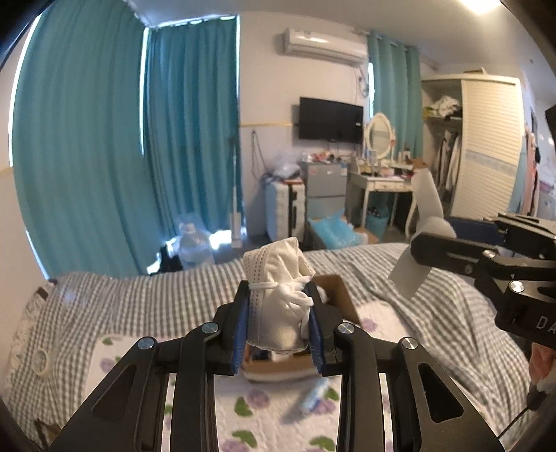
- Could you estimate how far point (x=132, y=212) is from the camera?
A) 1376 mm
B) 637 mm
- A)
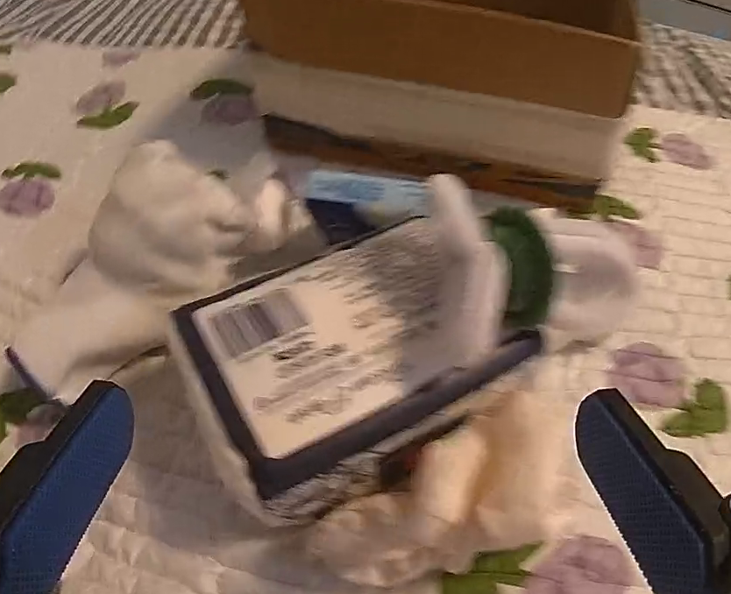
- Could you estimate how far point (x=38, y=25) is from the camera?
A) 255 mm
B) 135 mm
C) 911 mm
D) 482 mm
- D)
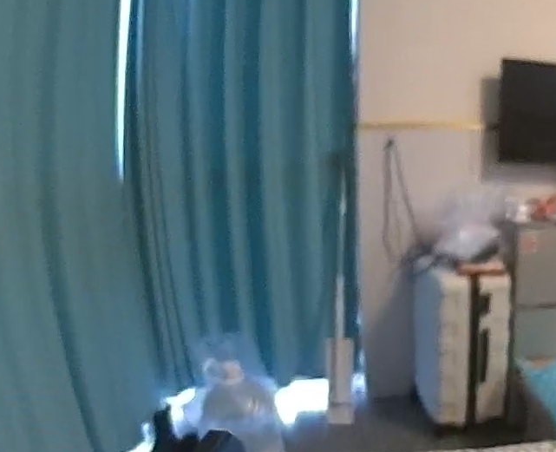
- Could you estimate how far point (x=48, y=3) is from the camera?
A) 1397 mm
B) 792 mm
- A)
